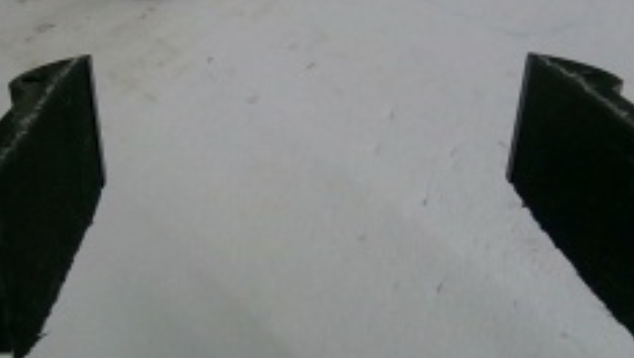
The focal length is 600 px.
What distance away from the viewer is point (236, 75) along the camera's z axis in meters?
0.251

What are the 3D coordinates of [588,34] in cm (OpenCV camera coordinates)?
(12.5, -6.7, 28.1)

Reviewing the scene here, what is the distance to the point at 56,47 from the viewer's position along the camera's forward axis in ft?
0.842

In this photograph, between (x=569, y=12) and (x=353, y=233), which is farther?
(x=569, y=12)

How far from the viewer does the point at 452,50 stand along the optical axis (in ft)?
0.883

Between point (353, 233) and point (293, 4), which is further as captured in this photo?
point (293, 4)

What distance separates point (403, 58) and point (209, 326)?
0.146 meters

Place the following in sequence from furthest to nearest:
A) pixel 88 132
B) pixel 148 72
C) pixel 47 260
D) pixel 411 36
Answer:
1. pixel 411 36
2. pixel 148 72
3. pixel 88 132
4. pixel 47 260

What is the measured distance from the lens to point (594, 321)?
0.194 m

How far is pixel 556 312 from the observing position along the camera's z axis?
0.638 feet

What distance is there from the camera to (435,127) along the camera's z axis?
0.240 metres

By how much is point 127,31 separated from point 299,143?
104mm

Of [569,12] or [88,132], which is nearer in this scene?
[88,132]

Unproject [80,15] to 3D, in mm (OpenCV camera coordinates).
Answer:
(-114, -79, 271)

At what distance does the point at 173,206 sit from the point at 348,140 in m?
0.072

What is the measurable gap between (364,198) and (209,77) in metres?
0.087

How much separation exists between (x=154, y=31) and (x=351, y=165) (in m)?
0.116

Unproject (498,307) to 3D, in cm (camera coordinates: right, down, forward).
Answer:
(5.5, 3.9, 19.4)

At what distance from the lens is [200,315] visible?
18.5 centimetres

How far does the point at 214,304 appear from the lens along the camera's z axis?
18.7cm

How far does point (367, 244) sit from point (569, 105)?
0.371 feet

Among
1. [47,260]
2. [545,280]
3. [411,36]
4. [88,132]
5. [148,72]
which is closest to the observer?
[47,260]

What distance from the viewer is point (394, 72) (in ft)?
0.848
